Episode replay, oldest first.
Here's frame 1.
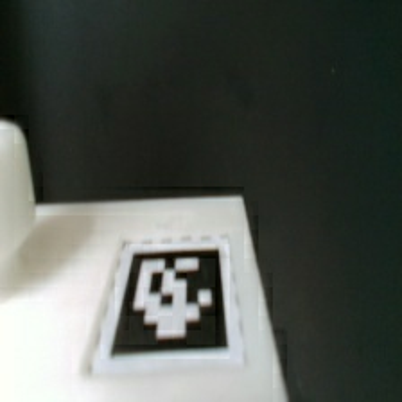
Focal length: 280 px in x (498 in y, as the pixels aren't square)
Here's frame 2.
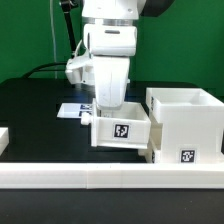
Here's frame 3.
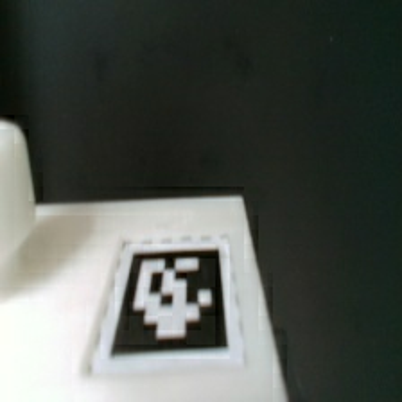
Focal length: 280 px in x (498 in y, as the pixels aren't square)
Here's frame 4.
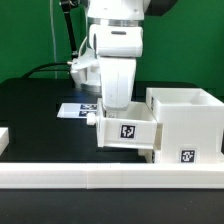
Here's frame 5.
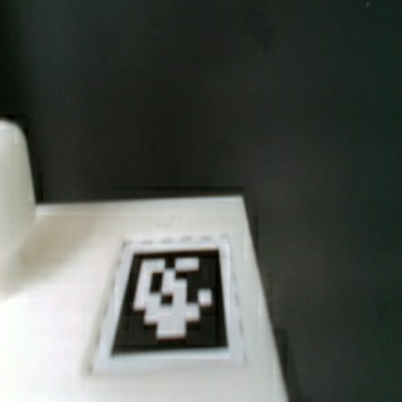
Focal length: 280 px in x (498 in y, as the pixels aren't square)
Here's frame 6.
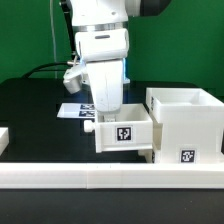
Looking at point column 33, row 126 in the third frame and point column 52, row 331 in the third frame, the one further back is point column 33, row 126 in the third frame.
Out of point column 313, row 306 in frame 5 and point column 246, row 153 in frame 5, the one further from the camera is point column 313, row 306 in frame 5.
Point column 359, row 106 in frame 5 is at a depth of 12.4 cm.
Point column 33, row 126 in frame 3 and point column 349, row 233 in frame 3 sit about 16.1 cm from each other.
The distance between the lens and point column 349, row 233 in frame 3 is 15.2 cm.
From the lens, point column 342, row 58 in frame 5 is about 11.9 cm away.
